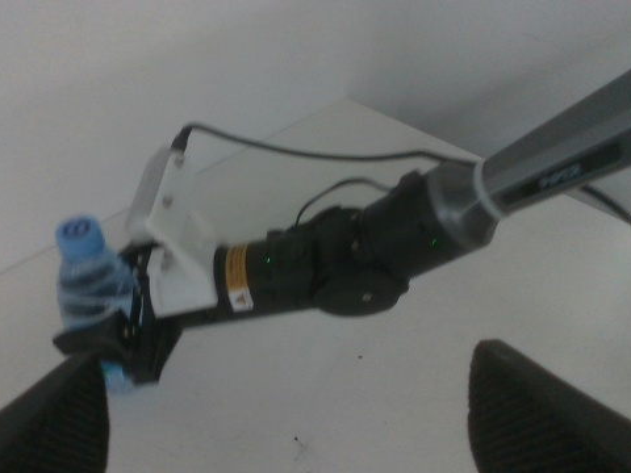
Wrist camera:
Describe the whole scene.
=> A black and grey robot arm reaches in from the right, with its gripper at a clear plastic bottle with a blue cap on a pale surface. A dark cable runs along above the arm, and a plain pale wall is behind. Two dark, blurry shapes, probably the fingers of the gripper carrying the camera, show at the lower corners.
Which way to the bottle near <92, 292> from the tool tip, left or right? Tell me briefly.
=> Confirmed: left.
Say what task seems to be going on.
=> A robot arm gripping a bottle
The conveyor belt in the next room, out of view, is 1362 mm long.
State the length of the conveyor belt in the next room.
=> 1362 mm
